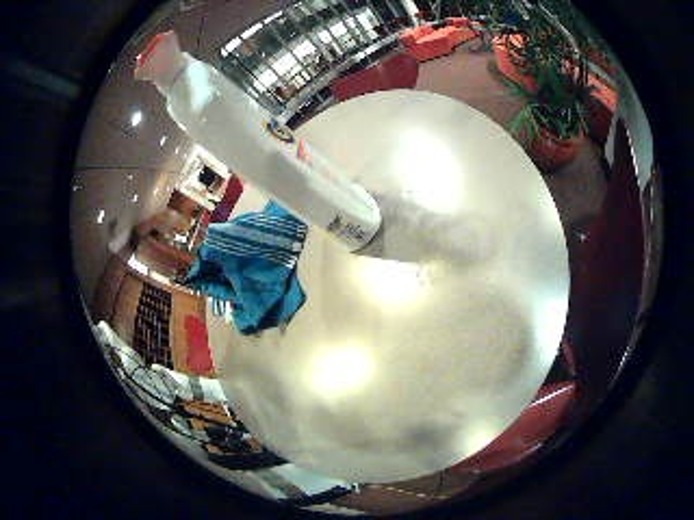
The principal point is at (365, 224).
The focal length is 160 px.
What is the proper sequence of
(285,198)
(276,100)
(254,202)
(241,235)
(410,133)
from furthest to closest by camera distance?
1. (276,100)
2. (254,202)
3. (410,133)
4. (241,235)
5. (285,198)

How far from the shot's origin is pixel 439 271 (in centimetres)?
13.5

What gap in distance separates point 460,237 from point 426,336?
3.68 inches

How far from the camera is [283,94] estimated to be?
119.64 inches

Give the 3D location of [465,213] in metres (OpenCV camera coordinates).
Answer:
(0.095, -0.004, 0.145)

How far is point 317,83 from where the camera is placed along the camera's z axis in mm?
3025

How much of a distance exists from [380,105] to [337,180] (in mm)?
309

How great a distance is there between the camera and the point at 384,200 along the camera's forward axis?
0.20 meters

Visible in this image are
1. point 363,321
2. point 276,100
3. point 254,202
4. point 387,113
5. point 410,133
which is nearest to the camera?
point 363,321

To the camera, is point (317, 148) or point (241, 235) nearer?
point (241, 235)

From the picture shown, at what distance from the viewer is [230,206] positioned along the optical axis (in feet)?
4.24

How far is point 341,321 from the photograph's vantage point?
0.16 metres

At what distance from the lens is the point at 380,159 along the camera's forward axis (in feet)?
0.80

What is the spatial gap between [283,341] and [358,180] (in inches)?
10.35

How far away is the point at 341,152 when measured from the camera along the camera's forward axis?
31.2 centimetres

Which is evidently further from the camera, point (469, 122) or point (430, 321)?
point (469, 122)

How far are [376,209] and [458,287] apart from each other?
115mm

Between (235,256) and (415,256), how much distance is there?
0.801 feet

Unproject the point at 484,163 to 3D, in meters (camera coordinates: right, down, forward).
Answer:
(0.131, -0.060, 0.153)

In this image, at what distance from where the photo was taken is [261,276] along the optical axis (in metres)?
0.21

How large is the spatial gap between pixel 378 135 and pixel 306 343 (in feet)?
1.11

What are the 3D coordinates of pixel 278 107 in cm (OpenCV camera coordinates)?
(-218.7, -273.1, 323.9)

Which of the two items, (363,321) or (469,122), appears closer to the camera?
(363,321)
